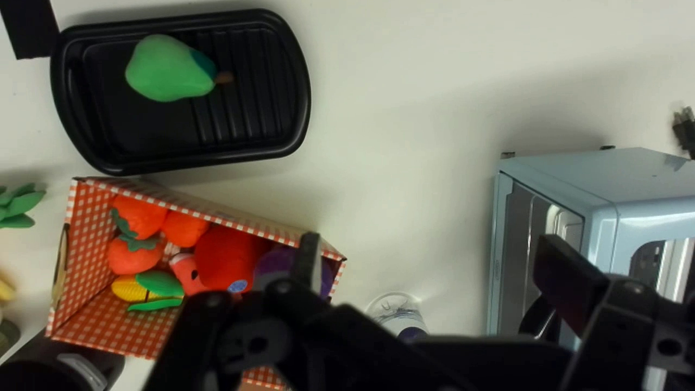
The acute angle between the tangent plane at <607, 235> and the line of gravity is 82°.
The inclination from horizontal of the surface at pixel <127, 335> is 79°.
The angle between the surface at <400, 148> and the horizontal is 0°.
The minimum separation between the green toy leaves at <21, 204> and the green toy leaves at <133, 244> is 9.0 cm.
